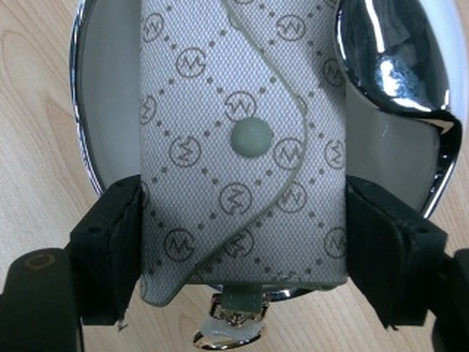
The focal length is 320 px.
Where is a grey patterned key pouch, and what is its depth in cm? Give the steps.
Location: (238, 147)
Opposite edges: (143, 152), (343, 150)
Size in pixels = √((343 - 143)² + (152 - 150)²) = 200 px
Actual size ≈ 5.2 cm
Distance from the camera = focal length × actual size / size in pixels = 320 × 5.2 / 200 = 8.3 cm
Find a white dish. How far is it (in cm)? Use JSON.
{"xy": [106, 110], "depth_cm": 12.4}
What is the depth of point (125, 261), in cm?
7.5
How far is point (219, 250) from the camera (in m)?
0.083
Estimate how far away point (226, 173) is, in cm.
8.1
